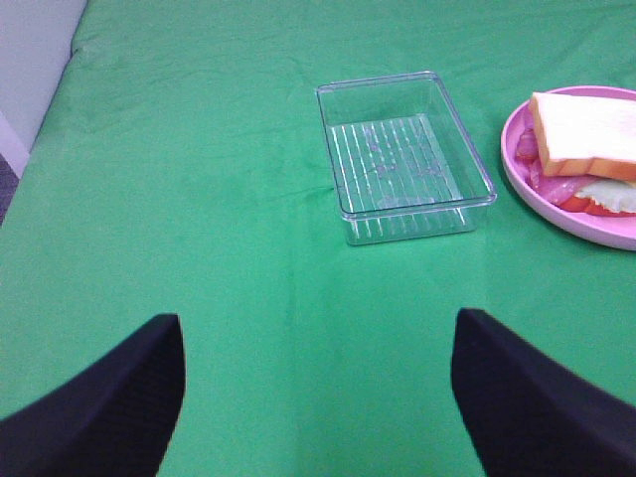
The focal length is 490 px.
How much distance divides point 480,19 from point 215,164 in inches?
17.25

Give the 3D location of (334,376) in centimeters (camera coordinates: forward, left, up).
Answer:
(36.6, -1.4, -11.9)

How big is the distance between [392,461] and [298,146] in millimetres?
323

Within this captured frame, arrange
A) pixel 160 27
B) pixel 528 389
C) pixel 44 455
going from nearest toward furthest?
pixel 44 455 < pixel 528 389 < pixel 160 27

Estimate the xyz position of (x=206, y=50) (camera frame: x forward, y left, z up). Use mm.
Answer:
(668, 149, 226)

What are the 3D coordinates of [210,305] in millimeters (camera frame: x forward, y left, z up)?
(409, 88, -74)

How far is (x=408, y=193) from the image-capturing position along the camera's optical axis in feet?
1.57

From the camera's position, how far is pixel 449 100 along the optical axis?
49.8cm

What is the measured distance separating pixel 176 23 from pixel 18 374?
0.53m

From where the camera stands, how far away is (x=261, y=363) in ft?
1.23

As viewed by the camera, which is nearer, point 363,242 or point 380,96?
point 363,242

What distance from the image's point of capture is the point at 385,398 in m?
0.35

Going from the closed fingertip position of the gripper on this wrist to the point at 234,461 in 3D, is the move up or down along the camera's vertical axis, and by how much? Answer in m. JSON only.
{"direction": "down", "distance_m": 0.132}

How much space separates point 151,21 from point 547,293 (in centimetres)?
64.1

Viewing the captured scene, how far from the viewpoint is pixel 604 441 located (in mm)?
66

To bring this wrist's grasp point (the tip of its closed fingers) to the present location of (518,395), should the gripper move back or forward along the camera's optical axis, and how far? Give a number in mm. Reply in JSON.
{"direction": "back", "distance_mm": 33}

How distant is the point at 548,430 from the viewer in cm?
7.7

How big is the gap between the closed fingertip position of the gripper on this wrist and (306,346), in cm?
27.0

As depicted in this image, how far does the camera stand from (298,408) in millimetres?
351

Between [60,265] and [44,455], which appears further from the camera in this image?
[60,265]

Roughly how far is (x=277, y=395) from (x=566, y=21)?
0.63 m

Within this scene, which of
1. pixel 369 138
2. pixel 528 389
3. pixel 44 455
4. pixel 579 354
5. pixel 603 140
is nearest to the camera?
pixel 44 455

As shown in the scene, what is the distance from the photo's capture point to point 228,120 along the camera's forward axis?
56.9cm

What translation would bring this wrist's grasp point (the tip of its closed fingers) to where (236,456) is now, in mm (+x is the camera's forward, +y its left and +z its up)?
(212, 54, -130)

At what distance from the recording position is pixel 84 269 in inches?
17.24

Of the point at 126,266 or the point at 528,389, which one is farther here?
the point at 126,266

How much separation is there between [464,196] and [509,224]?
0.05 meters
